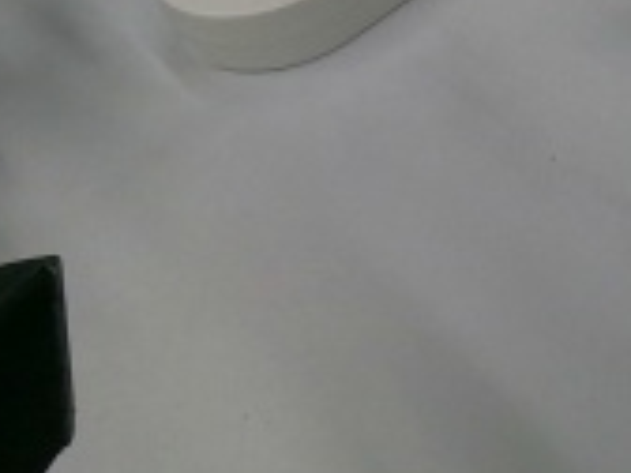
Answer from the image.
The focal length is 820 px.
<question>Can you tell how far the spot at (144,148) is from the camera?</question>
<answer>320 mm.</answer>
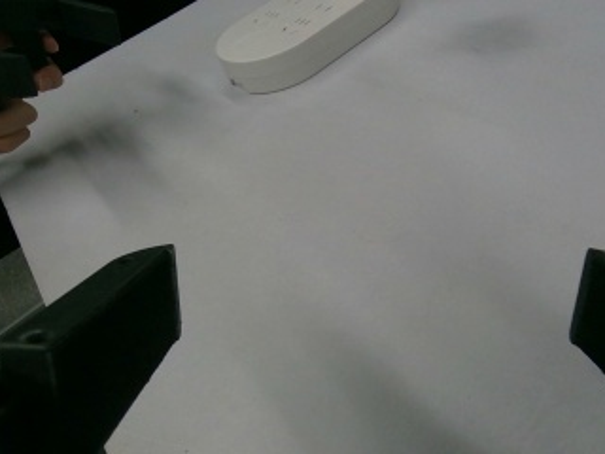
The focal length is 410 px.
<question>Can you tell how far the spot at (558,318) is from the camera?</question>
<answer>156 mm.</answer>
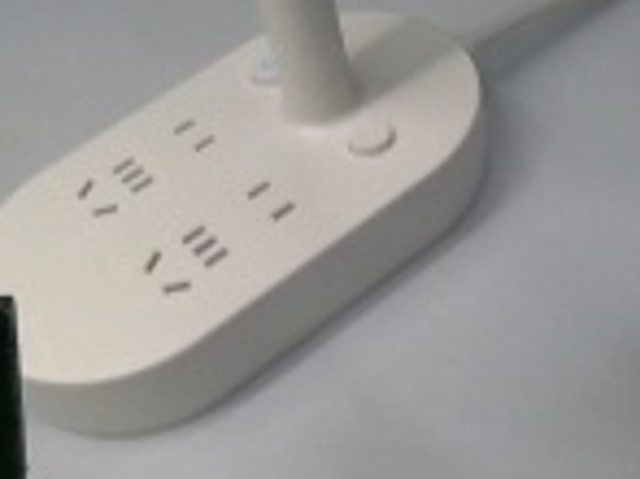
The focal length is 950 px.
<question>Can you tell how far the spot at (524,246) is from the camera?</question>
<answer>293 mm.</answer>
